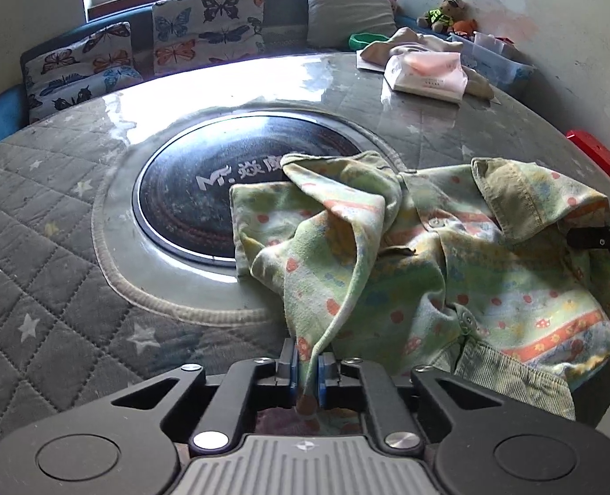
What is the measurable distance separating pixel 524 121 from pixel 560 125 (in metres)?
1.24

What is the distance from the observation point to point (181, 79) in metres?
0.47

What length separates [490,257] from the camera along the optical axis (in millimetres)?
205

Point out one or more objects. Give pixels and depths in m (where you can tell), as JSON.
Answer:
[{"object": "pink-and-white tissue pack", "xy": [429, 76], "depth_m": 0.428}, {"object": "quilted table", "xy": [39, 274], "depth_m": 0.209}, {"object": "round dark plate", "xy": [190, 203], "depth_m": 0.271}, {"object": "small green shirt", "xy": [460, 261], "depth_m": 0.197}, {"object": "red box", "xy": [592, 151]}, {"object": "beige cloth", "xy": [411, 43], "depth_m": 0.551}]

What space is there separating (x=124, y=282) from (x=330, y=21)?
1.92 m

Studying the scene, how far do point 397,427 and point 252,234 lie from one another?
0.564ft

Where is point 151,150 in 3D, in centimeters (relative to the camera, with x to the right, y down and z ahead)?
(-16.9, -11.0, 32.5)

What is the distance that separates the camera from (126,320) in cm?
19.1

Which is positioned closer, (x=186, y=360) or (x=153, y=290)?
(x=186, y=360)

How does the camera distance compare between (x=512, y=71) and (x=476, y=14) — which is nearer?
(x=512, y=71)

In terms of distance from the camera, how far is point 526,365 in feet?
0.53

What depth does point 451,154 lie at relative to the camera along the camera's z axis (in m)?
0.34

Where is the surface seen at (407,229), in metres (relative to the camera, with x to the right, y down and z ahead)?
(0.067, -0.012, 0.210)

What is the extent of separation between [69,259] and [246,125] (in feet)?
0.79

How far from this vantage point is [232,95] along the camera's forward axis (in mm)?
417

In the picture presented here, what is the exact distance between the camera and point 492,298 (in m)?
0.19

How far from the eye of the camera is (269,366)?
101mm

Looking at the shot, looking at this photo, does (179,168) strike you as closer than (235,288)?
No
